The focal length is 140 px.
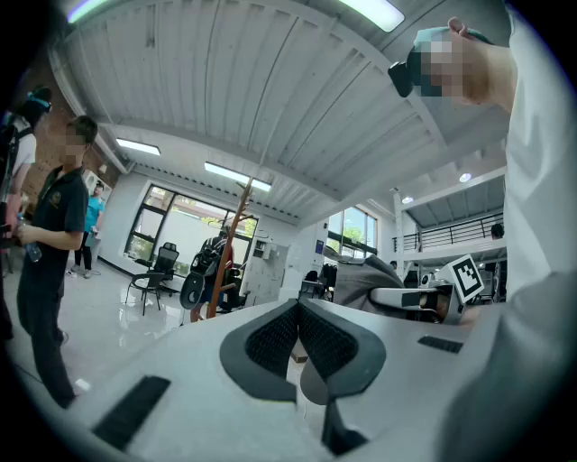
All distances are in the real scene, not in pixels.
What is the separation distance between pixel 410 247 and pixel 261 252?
22.899ft

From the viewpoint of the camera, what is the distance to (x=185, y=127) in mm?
1555

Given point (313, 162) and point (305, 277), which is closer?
point (313, 162)

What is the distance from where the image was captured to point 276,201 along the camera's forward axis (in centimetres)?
360.4

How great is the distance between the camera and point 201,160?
2351mm

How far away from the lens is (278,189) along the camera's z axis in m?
3.011

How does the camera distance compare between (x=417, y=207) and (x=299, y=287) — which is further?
(x=299, y=287)

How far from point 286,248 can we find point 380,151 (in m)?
2.906

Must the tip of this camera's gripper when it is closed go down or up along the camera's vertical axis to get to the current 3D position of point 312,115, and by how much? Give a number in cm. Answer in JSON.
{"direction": "up", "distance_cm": 144.1}

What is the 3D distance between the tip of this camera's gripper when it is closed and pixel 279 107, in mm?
1943

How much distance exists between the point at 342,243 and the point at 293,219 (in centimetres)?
244.8

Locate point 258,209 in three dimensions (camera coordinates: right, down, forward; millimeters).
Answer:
(-993, -633, 3858)

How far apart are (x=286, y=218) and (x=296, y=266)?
148.2cm

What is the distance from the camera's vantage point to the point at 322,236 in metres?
4.752

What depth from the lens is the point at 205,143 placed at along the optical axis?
1.696m

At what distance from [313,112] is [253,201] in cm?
292.8

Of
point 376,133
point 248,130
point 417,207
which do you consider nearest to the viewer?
point 417,207

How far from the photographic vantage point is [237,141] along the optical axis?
1.850 m

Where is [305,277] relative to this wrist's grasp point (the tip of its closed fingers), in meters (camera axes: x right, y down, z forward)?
(0.392, 1.403, 4.071)

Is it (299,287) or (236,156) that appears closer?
(236,156)

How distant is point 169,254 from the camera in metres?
2.565

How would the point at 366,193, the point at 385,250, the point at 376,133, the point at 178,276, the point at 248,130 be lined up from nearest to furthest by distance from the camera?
1. the point at 376,133
2. the point at 248,130
3. the point at 366,193
4. the point at 178,276
5. the point at 385,250

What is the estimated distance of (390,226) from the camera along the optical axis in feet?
22.991

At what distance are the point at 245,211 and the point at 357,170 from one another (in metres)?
3.107

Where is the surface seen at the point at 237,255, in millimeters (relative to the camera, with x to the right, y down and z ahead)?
(-1594, 704, 3760)

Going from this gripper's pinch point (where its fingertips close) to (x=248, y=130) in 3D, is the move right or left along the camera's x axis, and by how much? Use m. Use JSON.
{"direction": "left", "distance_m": 0.643}

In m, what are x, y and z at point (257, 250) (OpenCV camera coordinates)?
(-0.855, 0.459, 3.237)
